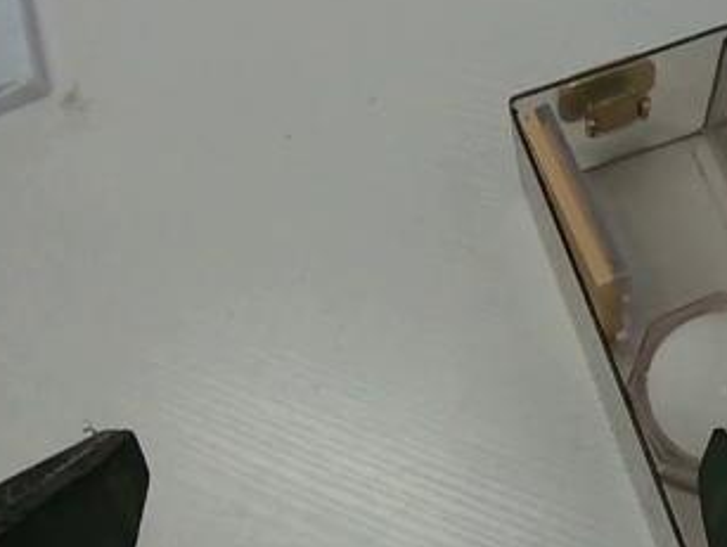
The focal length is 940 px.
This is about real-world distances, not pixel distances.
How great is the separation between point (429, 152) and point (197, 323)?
0.12 meters

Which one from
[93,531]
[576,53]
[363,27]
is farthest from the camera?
[363,27]

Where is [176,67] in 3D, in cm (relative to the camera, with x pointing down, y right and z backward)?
(-9.3, -8.5, -43.5)

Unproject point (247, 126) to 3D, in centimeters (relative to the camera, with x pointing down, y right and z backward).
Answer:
(-6.4, -5.0, -41.5)

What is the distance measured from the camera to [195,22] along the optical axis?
1.453ft

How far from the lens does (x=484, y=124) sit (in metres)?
0.39

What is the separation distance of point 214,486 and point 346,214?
4.77 inches

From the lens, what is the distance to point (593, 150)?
36.0cm

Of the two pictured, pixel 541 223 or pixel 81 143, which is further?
pixel 81 143

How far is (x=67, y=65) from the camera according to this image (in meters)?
0.45

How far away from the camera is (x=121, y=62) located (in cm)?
44.3

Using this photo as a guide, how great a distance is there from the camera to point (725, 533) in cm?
13.1

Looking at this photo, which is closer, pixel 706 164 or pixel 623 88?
pixel 623 88

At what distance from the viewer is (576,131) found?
344 mm

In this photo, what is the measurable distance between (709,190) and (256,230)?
0.601 ft

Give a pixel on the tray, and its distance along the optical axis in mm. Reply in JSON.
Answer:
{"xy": [614, 266], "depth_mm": 286}

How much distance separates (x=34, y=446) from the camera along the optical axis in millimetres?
380

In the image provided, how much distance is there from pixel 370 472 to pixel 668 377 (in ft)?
0.38
